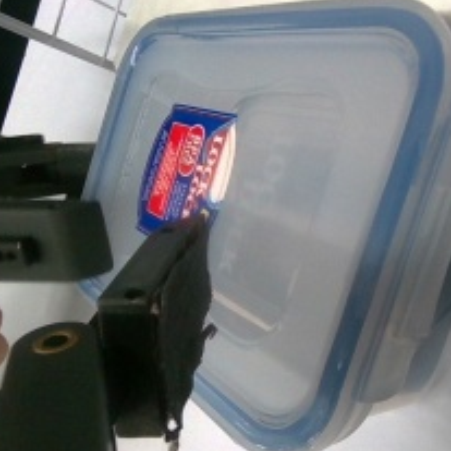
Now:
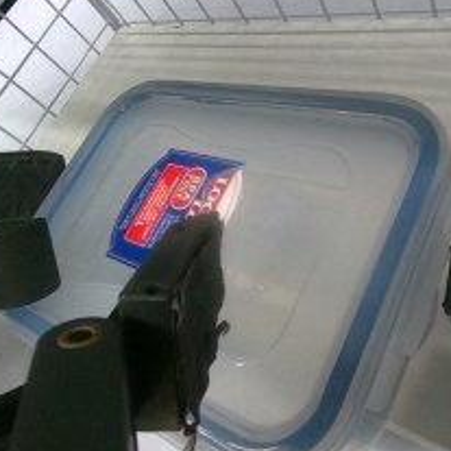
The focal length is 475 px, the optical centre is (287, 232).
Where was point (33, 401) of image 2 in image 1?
on the gripper
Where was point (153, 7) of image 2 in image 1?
out of view
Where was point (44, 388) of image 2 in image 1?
on the gripper
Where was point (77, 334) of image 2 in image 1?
on the gripper
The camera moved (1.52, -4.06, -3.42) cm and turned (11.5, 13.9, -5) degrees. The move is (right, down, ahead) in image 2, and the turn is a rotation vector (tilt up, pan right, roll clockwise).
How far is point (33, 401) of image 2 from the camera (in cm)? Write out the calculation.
In image 1: it moves with the camera, so can't triangulate
Depth ≈ 5.6 cm
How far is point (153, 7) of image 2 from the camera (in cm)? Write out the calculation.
In image 1: out of view, so can't triangulate
Depth ≈ 34.7 cm
